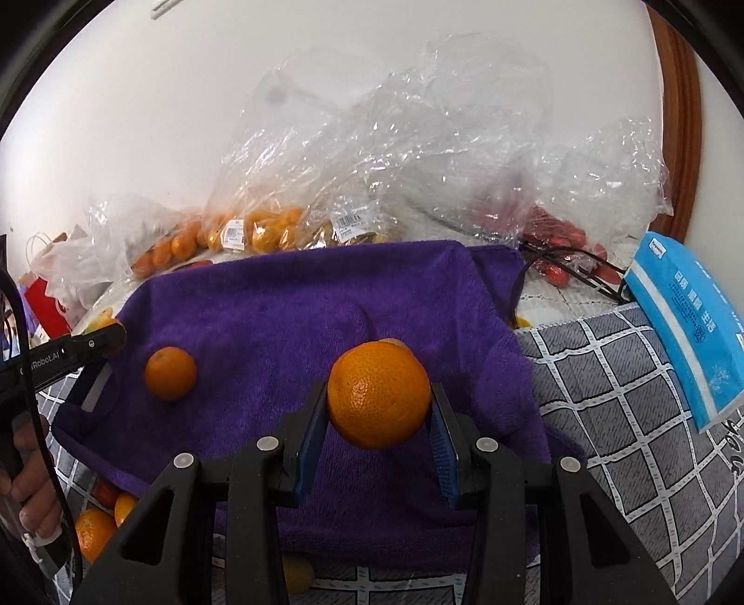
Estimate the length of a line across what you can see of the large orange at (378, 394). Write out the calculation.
True span: about 4.1 cm
Edges: (366, 343), (391, 447)
Span in pixels = sqrt((391 - 366)^2 + (447 - 343)^2) = 107 px
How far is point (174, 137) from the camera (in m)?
0.313
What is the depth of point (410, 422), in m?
0.096
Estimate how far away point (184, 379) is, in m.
0.158
